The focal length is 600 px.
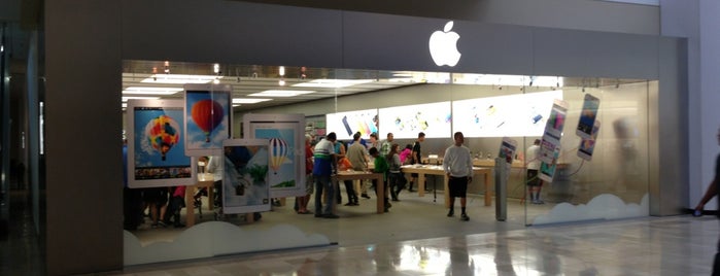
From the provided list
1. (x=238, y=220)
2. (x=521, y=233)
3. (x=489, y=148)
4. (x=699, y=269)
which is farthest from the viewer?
(x=489, y=148)

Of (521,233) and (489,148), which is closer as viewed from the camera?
(521,233)

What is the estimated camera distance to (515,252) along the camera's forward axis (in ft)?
24.0

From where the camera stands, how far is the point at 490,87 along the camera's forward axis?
43.8 ft

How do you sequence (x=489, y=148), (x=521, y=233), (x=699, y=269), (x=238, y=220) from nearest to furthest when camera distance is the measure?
(x=699, y=269), (x=238, y=220), (x=521, y=233), (x=489, y=148)

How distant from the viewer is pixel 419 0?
9.38m

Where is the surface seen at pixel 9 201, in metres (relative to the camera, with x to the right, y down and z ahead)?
(-9.13, 1.65, 15.58)

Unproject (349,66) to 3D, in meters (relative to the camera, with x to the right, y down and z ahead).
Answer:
(-0.14, -0.95, 7.89)

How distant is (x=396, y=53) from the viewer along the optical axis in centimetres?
822

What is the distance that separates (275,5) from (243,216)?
2.68m

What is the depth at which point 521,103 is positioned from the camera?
12.7 meters

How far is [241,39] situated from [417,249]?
3.43 metres

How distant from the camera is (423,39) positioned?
8.41 metres

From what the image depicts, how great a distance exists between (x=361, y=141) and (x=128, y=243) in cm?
1002

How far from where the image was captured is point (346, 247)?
25.8 feet

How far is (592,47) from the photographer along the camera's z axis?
9773mm

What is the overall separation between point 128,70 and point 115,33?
484mm

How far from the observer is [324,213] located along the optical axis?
8.05 metres

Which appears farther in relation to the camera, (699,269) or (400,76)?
(400,76)

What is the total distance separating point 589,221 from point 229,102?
20.8ft

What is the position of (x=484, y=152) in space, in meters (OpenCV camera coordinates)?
(2.93, 0.35, 14.04)

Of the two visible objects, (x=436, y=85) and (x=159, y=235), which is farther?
(x=436, y=85)

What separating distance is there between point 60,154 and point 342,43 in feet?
11.8
